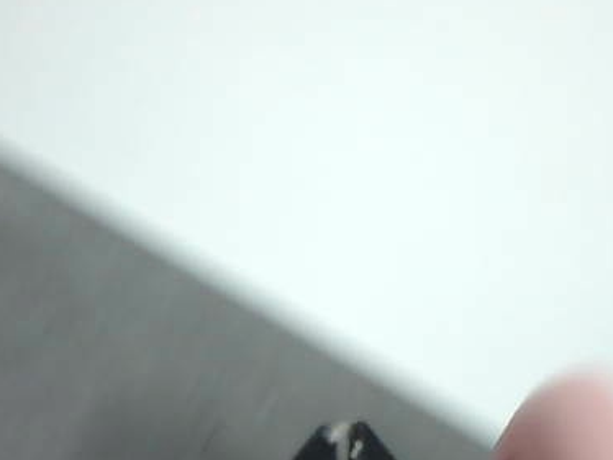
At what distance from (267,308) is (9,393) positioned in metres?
0.360

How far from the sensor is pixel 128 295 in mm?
629

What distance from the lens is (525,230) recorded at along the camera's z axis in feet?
2.344

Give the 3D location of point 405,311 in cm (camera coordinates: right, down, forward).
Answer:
(10.1, 8.3, 74.7)

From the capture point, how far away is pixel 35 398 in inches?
17.09

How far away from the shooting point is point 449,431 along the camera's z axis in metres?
0.722

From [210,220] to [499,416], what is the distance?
14.17 inches

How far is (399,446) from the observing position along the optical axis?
0.633m

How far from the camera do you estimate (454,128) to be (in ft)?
2.301

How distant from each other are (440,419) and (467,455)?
0.172ft

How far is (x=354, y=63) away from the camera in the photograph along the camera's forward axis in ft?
2.299

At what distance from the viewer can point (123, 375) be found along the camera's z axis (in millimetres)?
507

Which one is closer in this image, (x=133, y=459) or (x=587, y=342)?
(x=133, y=459)

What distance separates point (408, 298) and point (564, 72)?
0.259 meters

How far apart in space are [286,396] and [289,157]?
242 mm

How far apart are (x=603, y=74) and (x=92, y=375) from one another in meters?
0.507

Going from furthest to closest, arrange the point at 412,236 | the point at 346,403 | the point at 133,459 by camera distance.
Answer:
the point at 412,236
the point at 346,403
the point at 133,459

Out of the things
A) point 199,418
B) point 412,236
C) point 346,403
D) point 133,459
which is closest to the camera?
point 133,459

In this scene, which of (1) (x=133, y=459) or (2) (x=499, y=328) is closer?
(1) (x=133, y=459)

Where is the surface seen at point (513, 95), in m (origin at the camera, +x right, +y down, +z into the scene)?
(0.192, -0.124, 0.687)

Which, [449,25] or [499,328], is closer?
[449,25]

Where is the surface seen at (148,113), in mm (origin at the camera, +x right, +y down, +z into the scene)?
(-152, -112, 735)

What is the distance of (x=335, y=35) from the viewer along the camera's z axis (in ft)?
2.289
